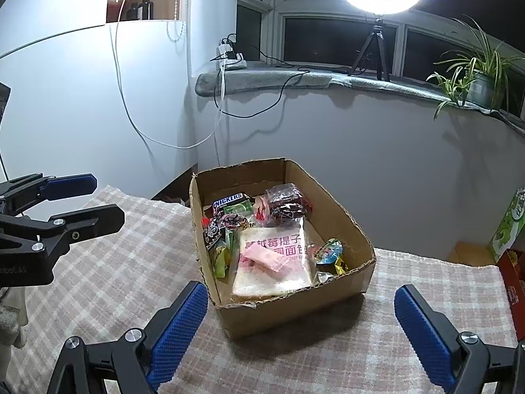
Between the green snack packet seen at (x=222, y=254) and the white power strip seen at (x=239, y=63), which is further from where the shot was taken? The white power strip lies farther out.
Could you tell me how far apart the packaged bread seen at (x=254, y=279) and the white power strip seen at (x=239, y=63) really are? 78.8 cm
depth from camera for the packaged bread I'd estimate 23.5 cm.
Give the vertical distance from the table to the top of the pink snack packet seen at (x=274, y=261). Its top is 5.0 cm up.
